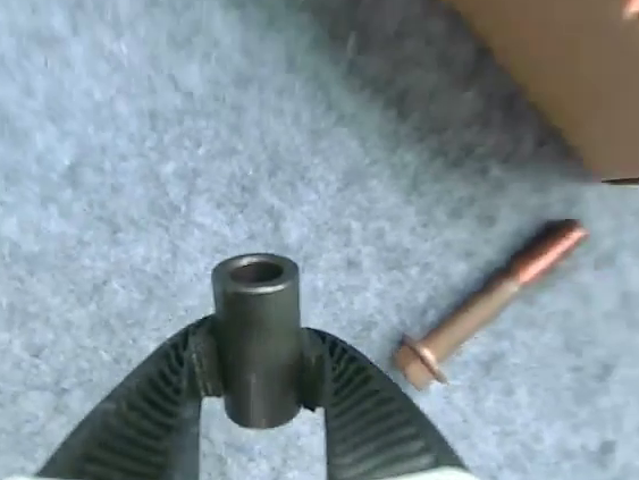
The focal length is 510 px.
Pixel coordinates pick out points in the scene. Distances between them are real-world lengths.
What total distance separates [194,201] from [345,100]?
0.061m

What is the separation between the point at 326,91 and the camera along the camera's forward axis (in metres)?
0.172

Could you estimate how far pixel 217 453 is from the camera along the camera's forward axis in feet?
0.595

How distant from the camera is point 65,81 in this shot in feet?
0.556

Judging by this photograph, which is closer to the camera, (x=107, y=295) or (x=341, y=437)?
(x=341, y=437)

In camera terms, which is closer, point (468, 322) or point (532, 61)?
point (532, 61)

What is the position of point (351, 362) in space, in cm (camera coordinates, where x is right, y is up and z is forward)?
(0.7, -2.6, 11.0)

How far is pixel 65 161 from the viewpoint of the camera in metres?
0.172

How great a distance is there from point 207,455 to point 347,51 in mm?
146

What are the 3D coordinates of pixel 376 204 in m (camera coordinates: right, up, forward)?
(0.019, 0.012, 0.175)

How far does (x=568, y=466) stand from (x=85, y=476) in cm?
17.1

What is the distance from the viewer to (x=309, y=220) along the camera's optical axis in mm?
175

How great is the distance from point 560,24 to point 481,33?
0.037m

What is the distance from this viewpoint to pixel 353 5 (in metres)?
0.170

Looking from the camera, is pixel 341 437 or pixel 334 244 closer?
pixel 341 437

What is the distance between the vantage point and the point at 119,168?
172mm

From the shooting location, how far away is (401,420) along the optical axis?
9.3 centimetres

